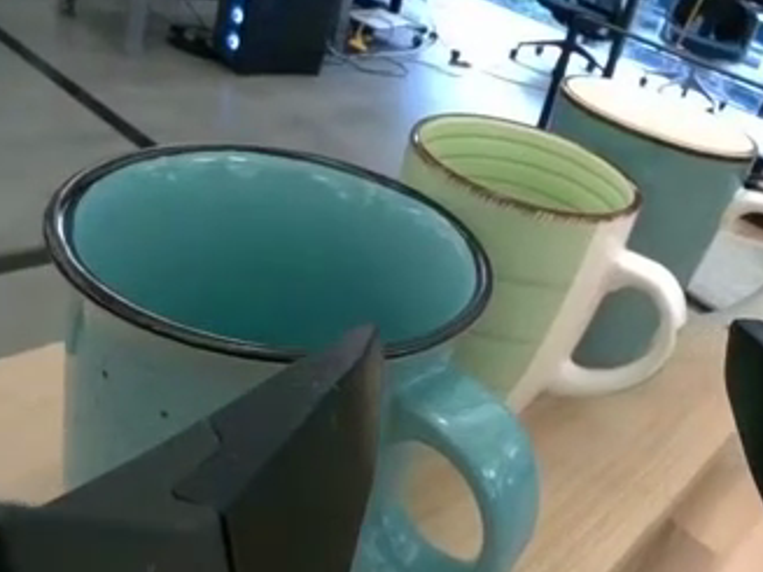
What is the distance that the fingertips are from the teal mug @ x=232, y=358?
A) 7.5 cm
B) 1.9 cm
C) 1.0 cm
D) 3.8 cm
A) 7.5 cm
